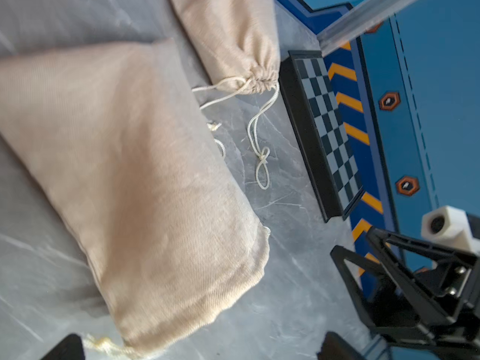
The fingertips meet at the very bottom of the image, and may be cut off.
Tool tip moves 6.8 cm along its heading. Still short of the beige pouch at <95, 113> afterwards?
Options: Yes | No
Yes
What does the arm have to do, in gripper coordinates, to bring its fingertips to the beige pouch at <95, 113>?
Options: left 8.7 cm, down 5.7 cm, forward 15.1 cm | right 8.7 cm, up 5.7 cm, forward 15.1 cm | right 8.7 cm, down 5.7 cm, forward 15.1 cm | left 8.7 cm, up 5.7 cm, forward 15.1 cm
left 8.7 cm, up 5.7 cm, forward 15.1 cm
